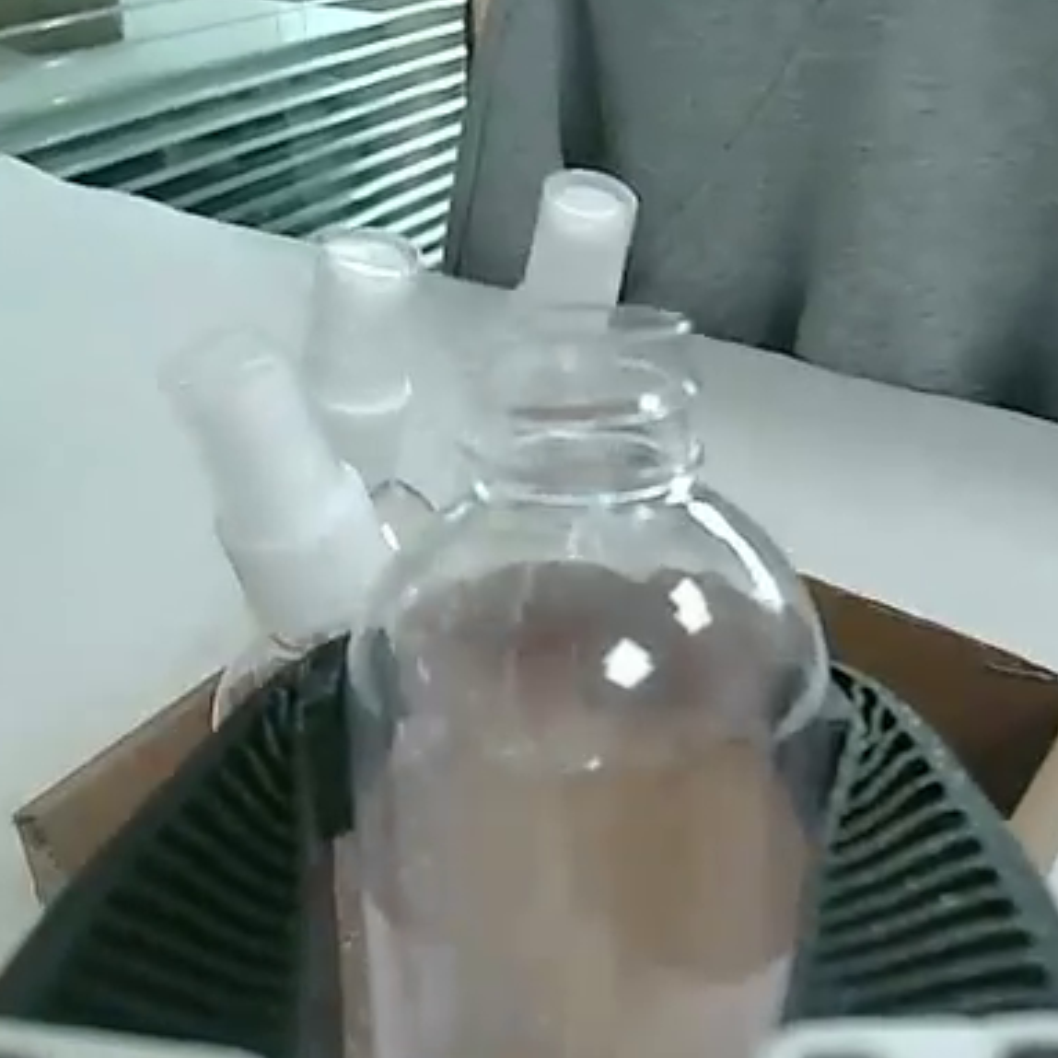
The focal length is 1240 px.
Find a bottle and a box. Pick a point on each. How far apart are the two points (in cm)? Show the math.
Bottle: at (587, 664), depth ≈ 11.2 cm
Box: at (1017, 719), depth ≈ 27.6 cm
Gap in the image plane ≈ 9.9 cm
Depth gap = 27.6 - 11.2 = 16.4 cm
Distance = √(gap in the image plane² + depth gap²) = √(9.9² + 16.4²) = 19.2 cm
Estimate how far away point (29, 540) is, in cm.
40.8
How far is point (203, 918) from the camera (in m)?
0.093
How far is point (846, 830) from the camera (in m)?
0.108
